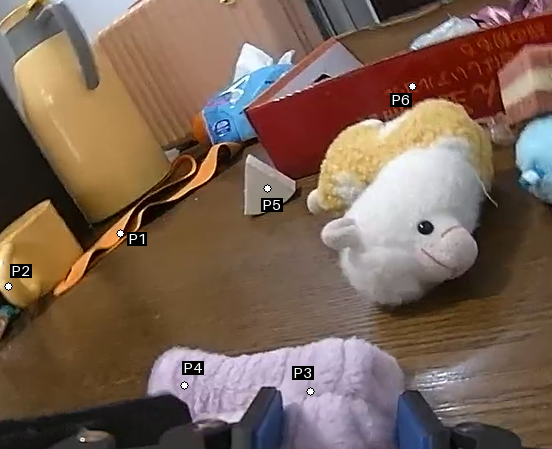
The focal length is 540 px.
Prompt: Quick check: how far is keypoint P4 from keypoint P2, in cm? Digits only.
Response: 39.6

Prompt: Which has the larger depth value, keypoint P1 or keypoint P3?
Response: keypoint P1

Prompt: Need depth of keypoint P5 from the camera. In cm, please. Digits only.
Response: 40.8

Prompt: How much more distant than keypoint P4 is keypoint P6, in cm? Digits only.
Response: 17.4

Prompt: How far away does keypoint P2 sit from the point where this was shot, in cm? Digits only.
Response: 49.4

